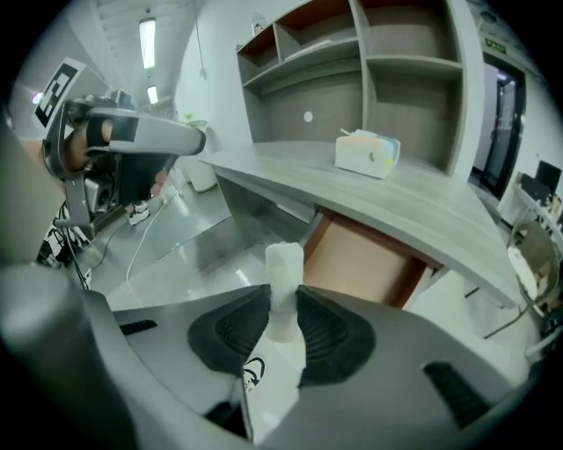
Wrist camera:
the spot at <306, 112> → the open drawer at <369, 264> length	0.631 m
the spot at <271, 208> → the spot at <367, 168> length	0.738 m
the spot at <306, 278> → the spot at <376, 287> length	0.127 m
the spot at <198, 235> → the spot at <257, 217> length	0.403 m
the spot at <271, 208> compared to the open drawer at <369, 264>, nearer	the open drawer at <369, 264>
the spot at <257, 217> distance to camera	0.855 m
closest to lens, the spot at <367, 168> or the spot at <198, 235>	the spot at <367, 168>
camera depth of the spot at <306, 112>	0.487 m
